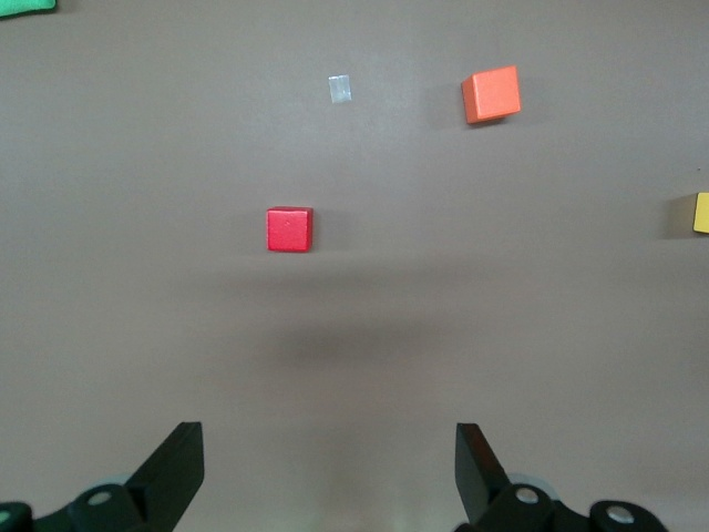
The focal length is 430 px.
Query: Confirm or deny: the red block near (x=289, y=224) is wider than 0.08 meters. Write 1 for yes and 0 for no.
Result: 0
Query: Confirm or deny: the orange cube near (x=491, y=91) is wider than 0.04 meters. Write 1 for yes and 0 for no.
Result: 1
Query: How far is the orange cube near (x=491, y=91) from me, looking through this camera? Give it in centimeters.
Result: 47
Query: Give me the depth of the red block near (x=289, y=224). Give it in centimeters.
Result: 50
